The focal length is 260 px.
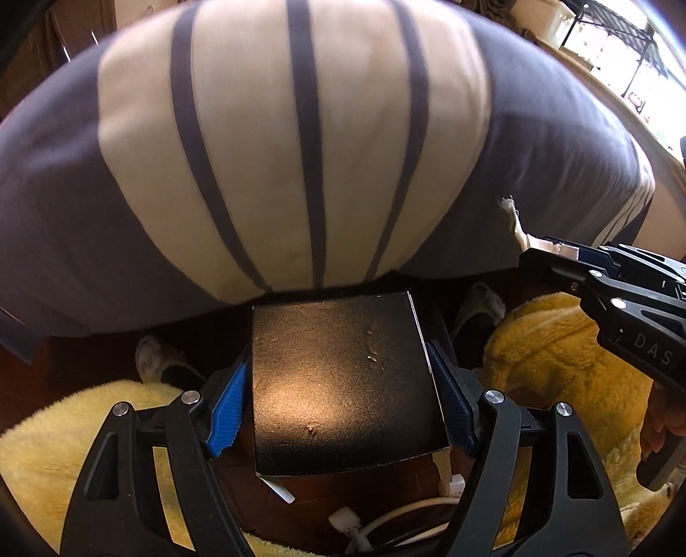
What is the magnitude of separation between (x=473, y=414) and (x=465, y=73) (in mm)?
152

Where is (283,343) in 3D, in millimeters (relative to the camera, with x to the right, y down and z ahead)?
(-24, 26, 98)

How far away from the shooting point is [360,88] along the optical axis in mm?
94

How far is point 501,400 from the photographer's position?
0.07m

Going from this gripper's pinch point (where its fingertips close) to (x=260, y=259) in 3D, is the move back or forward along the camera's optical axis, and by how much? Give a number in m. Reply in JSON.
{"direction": "forward", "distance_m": 0.045}

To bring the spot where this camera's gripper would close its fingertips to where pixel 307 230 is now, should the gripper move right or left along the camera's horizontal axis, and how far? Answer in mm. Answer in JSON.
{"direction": "left", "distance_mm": 22}

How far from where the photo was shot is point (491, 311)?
1.551 ft

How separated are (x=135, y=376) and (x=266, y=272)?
0.45m

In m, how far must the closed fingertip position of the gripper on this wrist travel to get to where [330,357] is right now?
0.04

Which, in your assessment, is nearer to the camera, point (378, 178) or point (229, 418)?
point (229, 418)

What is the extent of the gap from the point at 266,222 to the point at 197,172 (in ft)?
0.17

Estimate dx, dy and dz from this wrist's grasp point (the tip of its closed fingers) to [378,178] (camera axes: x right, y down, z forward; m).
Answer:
(0.019, -0.088, 0.005)

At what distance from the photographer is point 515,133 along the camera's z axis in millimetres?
120

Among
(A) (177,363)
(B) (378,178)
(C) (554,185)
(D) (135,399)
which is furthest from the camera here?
(A) (177,363)

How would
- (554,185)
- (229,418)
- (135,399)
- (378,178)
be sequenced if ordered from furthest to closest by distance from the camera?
1. (135,399)
2. (554,185)
3. (378,178)
4. (229,418)

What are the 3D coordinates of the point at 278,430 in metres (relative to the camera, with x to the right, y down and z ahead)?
(-0.023, 0.054, 0.079)

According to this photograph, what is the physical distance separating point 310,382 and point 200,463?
52mm

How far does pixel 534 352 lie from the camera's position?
0.31 m

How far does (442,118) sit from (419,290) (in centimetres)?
23.9

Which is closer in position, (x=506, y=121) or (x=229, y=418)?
(x=229, y=418)

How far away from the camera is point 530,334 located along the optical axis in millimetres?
320

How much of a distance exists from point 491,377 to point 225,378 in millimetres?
433

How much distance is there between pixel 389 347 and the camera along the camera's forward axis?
99 millimetres

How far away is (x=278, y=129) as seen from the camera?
3.94 inches

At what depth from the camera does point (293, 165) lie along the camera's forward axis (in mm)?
117

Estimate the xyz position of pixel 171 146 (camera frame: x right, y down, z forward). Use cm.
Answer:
(-7.6, -5.7, 8.8)
